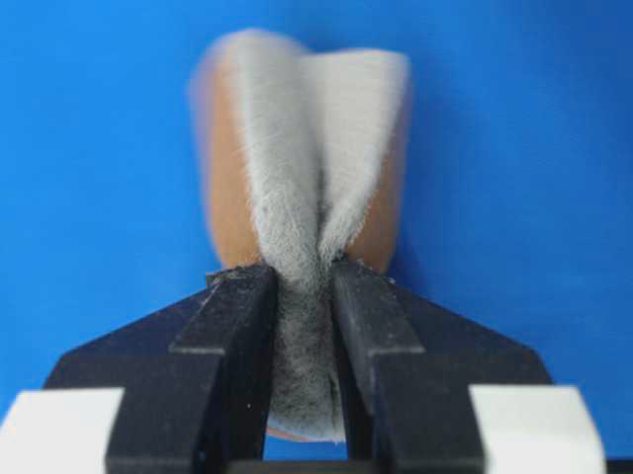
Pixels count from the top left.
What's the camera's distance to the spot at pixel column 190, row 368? Maybe 3.2 in.
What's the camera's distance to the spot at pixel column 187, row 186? Maybe 7.6 in.
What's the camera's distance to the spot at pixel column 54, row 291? Maybe 7.4 in.
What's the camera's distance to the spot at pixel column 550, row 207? Maybe 7.5 in.
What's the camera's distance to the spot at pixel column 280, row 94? Maybe 6.4 in.
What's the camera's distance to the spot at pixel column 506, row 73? Maybe 7.9 in.
